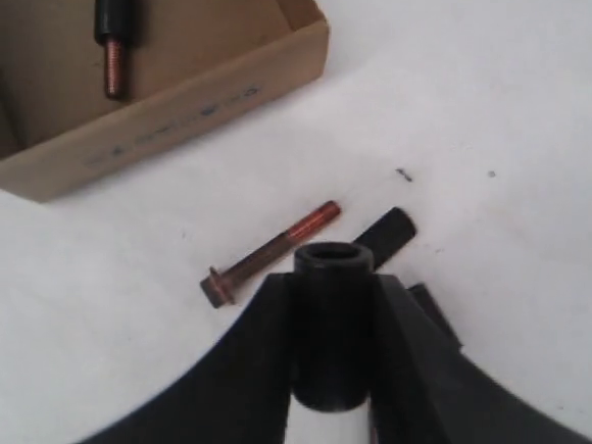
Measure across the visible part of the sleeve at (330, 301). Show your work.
True size ≈ 3.6 cm
Edge pixels: (330, 242), (330, 411)
Size in the image = 411 − 242 = 169 px
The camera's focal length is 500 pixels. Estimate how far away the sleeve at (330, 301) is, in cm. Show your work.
Distance = focal length × true size ÷ size in the image = 500 × 3.6 ÷ 169 = 10.7 cm
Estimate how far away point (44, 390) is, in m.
0.224
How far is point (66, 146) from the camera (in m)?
0.212
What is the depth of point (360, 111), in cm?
28.9
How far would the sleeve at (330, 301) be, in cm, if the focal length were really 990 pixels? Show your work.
Distance = focal length × true size ÷ size in the image = 990 × 3.6 ÷ 169 = 21.1 cm
